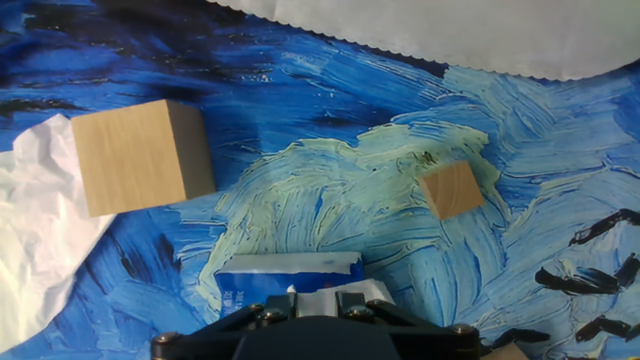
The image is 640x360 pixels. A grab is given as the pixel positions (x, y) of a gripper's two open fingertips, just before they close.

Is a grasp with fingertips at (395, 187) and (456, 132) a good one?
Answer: No

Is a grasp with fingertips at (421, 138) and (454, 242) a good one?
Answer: Yes

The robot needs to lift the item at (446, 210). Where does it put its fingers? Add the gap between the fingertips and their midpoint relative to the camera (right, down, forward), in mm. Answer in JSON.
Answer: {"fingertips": [[408, 202], [482, 172]], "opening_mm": 53, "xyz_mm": [83, 8, 307]}

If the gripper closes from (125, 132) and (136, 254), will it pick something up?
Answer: No

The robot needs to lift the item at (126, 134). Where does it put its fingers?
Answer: [[139, 97], [147, 221]]

